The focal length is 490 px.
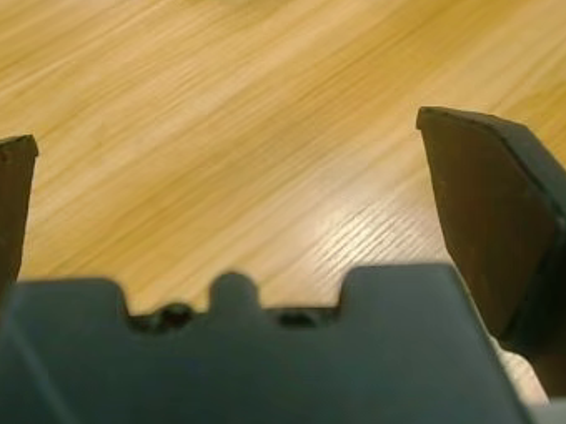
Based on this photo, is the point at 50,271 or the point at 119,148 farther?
the point at 119,148

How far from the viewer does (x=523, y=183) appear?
0.09m

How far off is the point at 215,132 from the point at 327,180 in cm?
8.3

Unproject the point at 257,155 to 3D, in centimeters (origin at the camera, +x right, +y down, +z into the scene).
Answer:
(-1.8, -3.9, 33.4)

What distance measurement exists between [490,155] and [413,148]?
0.27 metres

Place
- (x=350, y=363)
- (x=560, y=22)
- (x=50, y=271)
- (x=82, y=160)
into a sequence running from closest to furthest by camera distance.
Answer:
1. (x=350, y=363)
2. (x=50, y=271)
3. (x=82, y=160)
4. (x=560, y=22)

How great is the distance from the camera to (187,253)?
308 mm

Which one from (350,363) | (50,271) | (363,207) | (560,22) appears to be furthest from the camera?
(560,22)

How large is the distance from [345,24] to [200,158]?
0.16m

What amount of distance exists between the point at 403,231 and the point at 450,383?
11.67 inches

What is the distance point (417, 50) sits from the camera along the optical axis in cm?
38.3

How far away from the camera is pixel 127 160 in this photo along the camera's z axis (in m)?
0.32

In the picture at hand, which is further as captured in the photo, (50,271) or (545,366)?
(50,271)

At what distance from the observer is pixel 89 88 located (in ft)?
1.06

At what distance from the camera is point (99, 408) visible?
47mm

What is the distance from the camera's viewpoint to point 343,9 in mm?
381

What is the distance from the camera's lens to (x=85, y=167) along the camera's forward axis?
1.014ft

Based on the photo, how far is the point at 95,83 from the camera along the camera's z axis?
0.33 m

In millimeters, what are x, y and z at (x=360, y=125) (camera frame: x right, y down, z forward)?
(54, -62, 356)

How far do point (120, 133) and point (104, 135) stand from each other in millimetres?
11

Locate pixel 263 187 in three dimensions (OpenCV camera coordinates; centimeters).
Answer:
(-1.3, -1.7, 33.0)

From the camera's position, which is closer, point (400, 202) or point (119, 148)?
point (119, 148)

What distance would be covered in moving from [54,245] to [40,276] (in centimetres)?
2.0
